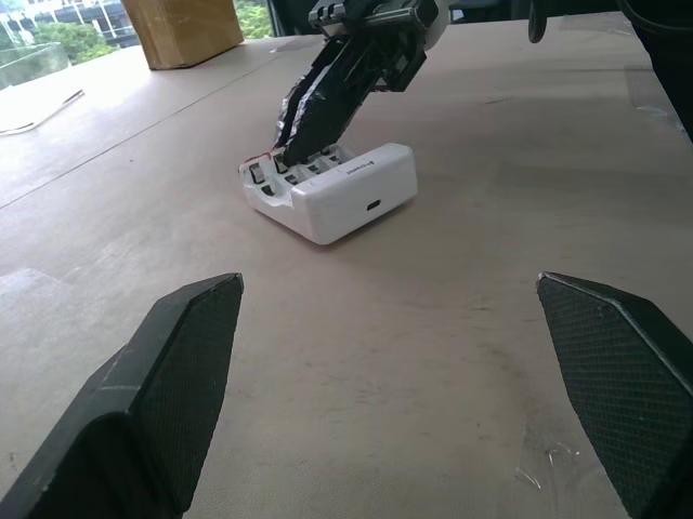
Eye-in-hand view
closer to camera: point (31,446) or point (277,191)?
point (31,446)
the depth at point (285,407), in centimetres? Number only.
12.3
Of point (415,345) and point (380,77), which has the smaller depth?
point (415,345)
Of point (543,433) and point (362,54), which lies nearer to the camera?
point (543,433)
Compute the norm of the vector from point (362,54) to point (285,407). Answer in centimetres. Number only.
17.2
